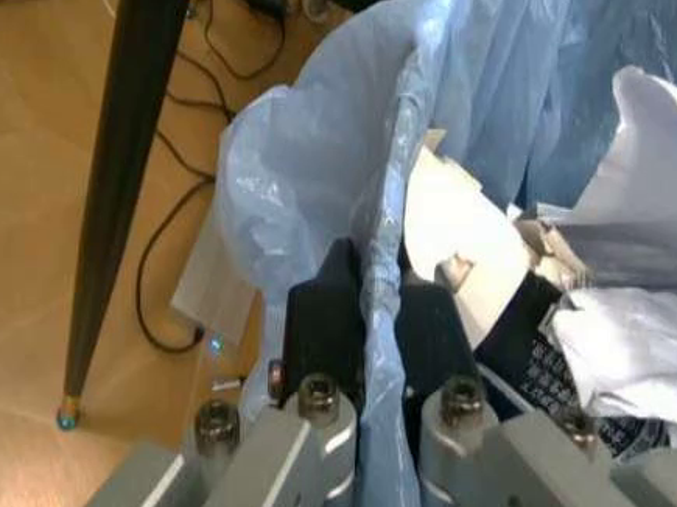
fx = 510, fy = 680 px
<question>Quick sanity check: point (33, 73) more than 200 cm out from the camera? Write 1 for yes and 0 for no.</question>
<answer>0</answer>
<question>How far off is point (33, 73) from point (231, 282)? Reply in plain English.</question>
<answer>From point (231, 282) to point (33, 73) it is 51.4 cm.</answer>
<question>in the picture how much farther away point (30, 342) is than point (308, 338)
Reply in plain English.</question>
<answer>Behind point (308, 338), at a greater camera distance, sits point (30, 342), by 70.0 cm.</answer>
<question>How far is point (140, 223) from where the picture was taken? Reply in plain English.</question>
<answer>The camera is separated from point (140, 223) by 96.1 cm.</answer>
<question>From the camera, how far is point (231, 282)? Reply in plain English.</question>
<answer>The distance from the camera to point (231, 282) is 94.5 cm.</answer>
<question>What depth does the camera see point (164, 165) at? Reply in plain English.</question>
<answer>The scene depth at point (164, 165) is 102.8 cm.</answer>
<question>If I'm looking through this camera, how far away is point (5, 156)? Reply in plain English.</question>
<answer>The range from the camera to point (5, 156) is 90.9 cm.</answer>
